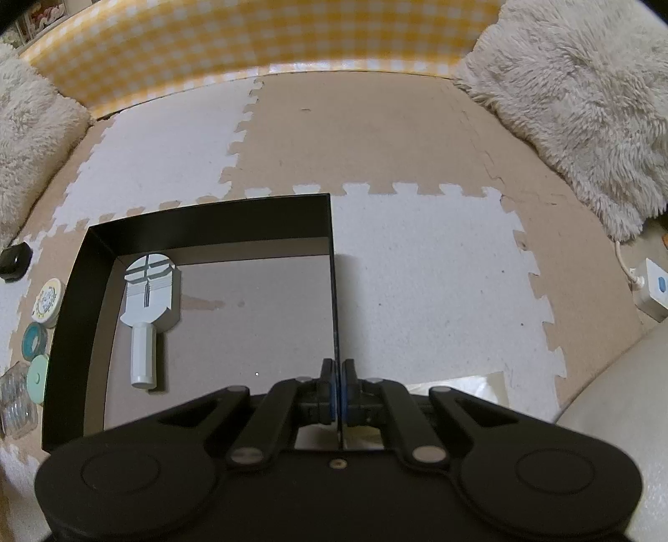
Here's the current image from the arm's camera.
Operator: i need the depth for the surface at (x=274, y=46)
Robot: Approx. 36.4 cm.
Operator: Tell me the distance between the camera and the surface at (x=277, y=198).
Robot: Approx. 18.4 cm.
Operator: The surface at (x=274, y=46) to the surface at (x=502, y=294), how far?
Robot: Approx. 46.6 cm.
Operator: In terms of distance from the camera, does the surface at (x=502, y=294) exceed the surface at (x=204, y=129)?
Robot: No.
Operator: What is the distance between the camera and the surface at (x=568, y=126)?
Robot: Approx. 25.3 cm.
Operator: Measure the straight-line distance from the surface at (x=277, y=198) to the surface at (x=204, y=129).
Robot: Approx. 26.4 cm.
